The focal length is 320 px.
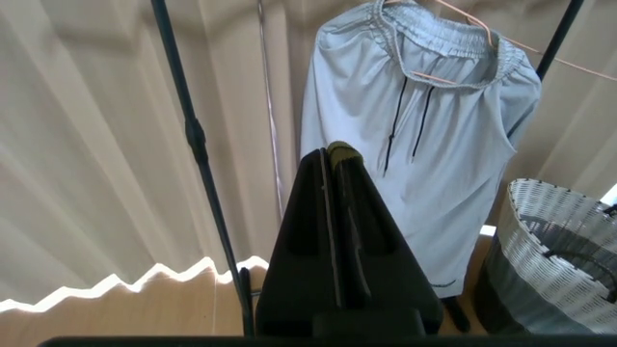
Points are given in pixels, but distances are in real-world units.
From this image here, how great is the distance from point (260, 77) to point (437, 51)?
38.3 centimetres

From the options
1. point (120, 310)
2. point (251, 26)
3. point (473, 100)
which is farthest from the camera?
point (120, 310)

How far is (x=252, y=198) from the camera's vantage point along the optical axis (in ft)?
3.548

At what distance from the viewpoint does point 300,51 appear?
2.442 ft

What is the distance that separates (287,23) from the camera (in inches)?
25.79

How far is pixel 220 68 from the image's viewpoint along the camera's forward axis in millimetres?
767

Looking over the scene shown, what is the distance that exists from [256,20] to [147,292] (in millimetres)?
1161

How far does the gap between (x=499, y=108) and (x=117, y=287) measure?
1465 millimetres

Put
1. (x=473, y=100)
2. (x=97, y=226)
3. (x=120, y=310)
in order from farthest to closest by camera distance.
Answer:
(x=120, y=310) > (x=97, y=226) > (x=473, y=100)

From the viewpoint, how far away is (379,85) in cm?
66.4

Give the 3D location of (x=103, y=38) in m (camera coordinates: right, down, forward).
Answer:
(-0.422, -0.279, 0.656)

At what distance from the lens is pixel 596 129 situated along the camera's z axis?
1061 mm

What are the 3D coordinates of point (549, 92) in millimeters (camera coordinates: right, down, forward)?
(709, -234, 923)

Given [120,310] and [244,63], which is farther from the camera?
[120,310]

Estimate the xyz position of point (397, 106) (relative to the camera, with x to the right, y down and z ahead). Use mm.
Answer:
(185, -134, 646)

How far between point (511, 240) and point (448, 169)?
1.489ft

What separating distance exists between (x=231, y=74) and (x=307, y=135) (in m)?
0.246

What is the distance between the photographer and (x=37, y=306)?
1240 mm

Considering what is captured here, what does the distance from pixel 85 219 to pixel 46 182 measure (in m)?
0.179

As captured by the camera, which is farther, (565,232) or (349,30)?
(565,232)

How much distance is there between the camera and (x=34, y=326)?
1202 millimetres

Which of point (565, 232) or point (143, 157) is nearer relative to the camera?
point (143, 157)

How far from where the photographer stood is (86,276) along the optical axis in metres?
1.183
